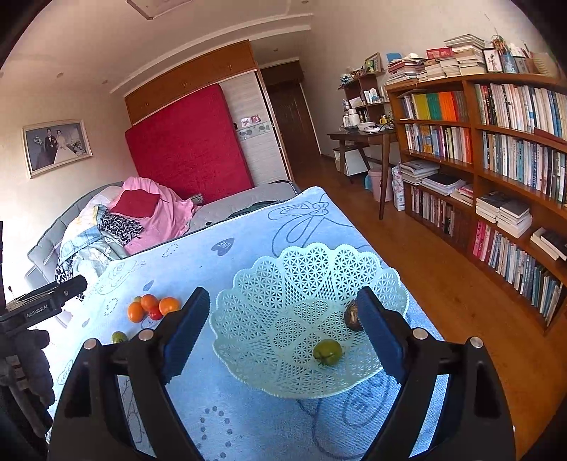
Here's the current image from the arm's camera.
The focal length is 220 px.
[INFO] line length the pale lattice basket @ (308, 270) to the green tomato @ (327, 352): 137 millimeters.
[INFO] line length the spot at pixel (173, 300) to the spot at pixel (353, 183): 2809 millimeters.
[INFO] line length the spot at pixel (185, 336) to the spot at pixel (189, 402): 210 millimeters.
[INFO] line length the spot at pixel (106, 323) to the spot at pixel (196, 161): 3005 millimeters.
